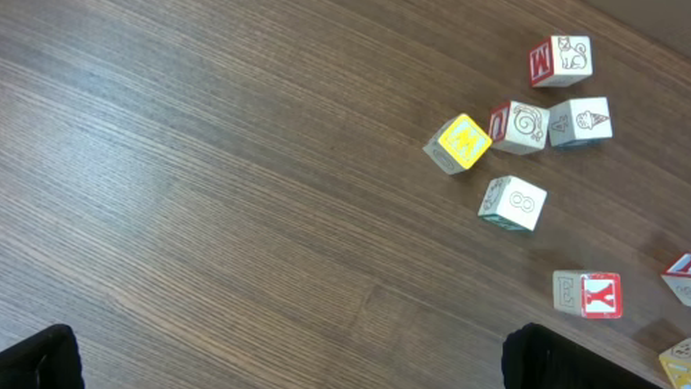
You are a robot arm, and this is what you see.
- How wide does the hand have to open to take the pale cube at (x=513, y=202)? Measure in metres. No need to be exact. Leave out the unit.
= 0.04
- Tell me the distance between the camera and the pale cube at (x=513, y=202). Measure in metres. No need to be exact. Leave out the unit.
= 0.31
